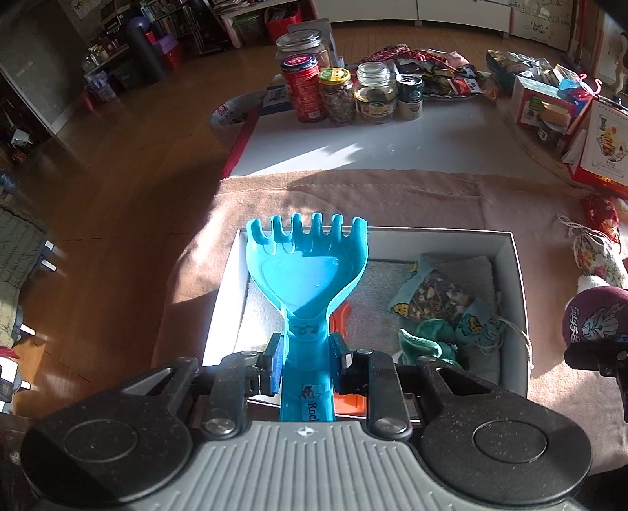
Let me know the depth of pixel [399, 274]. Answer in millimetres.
348 millimetres
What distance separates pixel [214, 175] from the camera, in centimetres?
108.1 centimetres
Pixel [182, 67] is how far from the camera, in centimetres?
183.1 centimetres
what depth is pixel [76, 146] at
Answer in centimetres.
180.7 centimetres
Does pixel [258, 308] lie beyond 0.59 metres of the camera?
no
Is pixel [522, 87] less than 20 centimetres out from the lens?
no
